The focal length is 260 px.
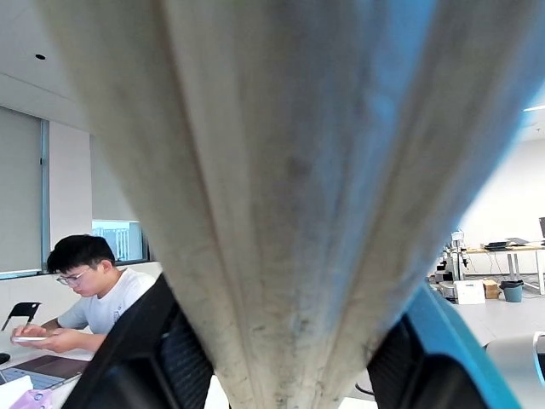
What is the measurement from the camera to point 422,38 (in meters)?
0.034

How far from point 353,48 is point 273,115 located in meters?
0.013

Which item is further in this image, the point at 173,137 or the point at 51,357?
the point at 51,357

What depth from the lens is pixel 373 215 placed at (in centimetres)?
4.6

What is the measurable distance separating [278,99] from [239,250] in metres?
0.027

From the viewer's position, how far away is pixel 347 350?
0.065 m

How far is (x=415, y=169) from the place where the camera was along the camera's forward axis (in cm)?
4.3

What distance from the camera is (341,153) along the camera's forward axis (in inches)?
1.57

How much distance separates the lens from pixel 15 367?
0.860 meters

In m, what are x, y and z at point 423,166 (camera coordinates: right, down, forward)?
(0.023, -0.009, 0.042)

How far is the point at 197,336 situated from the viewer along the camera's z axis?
63 mm

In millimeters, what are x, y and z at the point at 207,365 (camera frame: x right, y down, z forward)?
(-20, 38, 69)

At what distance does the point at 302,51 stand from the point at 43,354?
1.413 meters

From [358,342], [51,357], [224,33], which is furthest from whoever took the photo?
[51,357]

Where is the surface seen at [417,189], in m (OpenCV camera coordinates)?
(0.023, -0.005, 0.044)

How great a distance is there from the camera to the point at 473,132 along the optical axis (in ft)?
0.131

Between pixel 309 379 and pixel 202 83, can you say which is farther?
pixel 309 379

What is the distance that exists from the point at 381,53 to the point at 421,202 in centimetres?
2.5

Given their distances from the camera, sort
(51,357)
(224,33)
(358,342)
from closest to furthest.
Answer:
(224,33) < (358,342) < (51,357)

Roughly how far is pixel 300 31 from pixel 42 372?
4.014ft

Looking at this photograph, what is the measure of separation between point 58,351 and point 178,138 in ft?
4.325

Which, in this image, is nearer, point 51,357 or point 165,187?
point 165,187

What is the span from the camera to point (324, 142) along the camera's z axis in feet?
0.128
